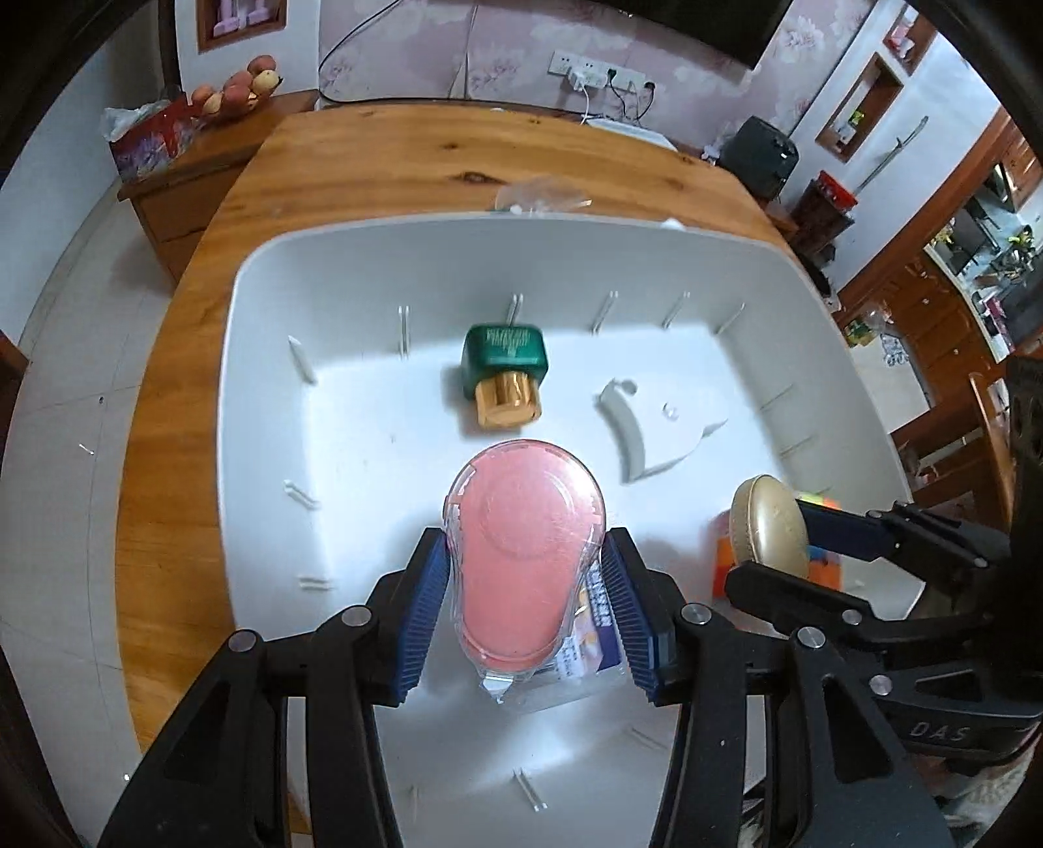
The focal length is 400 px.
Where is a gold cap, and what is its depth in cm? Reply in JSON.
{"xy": [508, 398], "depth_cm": 17.7}
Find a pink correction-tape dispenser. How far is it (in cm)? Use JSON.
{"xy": [523, 516], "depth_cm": 11.2}
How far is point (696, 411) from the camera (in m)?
0.222
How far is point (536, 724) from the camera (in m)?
0.149
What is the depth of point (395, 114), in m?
0.333
